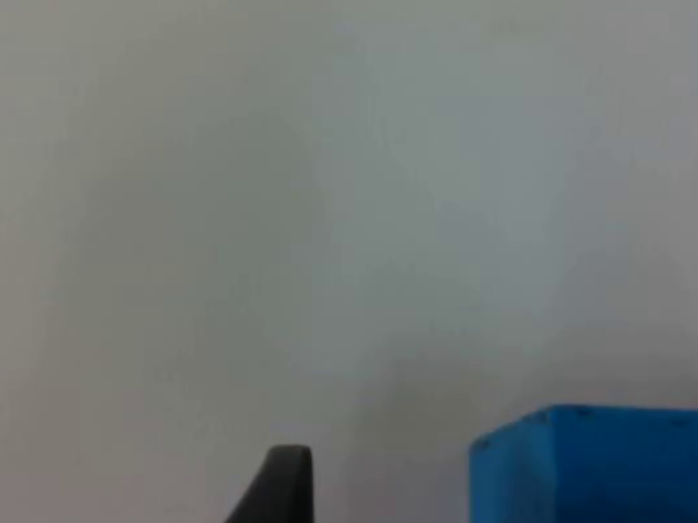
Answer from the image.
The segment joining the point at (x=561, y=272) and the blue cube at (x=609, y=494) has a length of 76 millimetres.
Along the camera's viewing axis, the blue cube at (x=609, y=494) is 114 millimetres out.
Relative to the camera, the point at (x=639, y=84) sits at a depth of 204 millimetres.
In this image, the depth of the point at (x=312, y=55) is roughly 198 millimetres.
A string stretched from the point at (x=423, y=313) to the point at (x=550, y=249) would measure 34 millimetres.
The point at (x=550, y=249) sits 185 millimetres from the camera.
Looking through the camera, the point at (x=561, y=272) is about 183 millimetres away.
